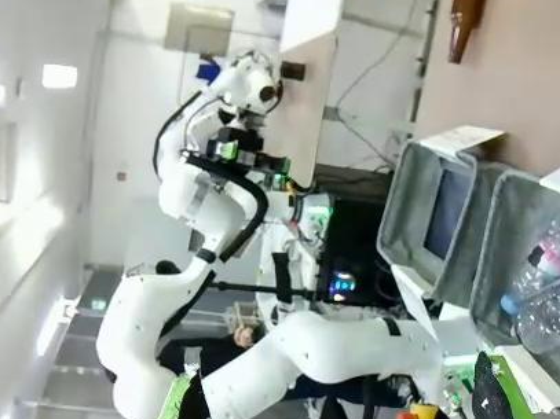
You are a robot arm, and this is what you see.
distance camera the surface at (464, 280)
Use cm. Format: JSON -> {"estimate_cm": 62.3}
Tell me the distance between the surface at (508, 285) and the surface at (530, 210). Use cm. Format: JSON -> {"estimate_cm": 10.0}
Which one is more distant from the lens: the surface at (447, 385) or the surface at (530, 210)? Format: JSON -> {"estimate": "surface at (447, 385)"}
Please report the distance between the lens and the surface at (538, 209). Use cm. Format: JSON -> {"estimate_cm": 55.3}
